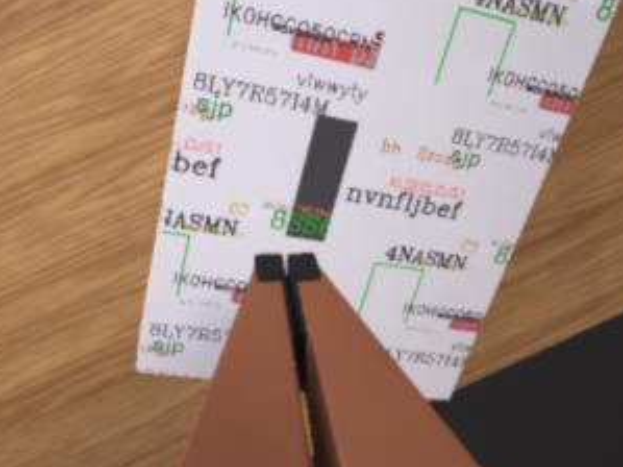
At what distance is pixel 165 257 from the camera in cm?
20.9

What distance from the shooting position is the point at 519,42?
21.1 centimetres

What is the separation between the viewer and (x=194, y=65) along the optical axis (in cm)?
18.2

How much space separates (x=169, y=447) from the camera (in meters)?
0.29

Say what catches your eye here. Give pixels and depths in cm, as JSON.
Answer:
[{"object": "book", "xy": [378, 59], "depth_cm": 19.9}]

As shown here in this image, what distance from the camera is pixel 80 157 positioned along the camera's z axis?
217mm

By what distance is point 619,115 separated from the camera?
0.916 ft

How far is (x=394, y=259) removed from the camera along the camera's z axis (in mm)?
237
